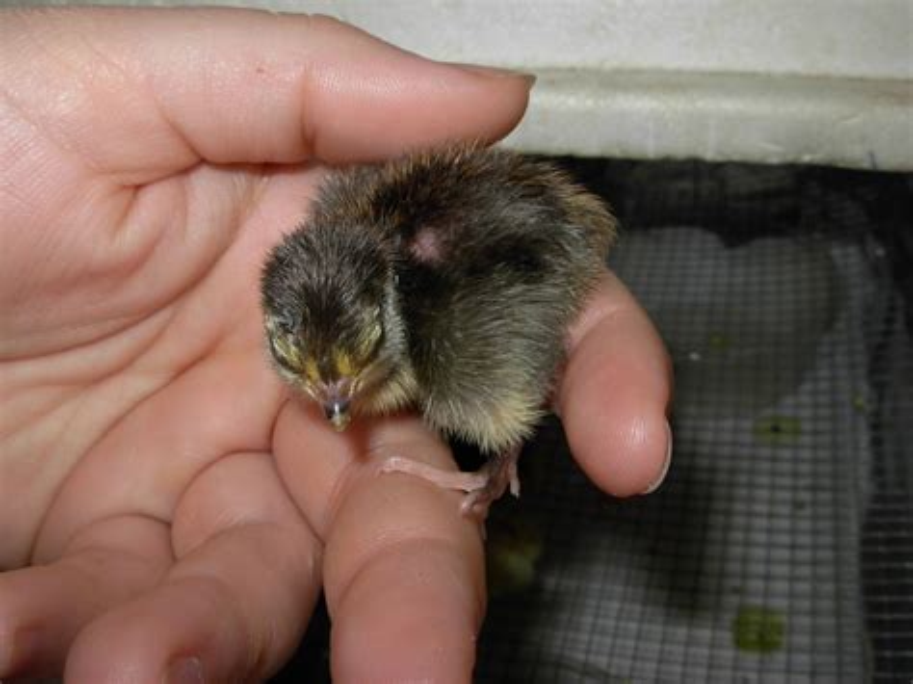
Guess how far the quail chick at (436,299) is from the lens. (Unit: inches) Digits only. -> 8.7
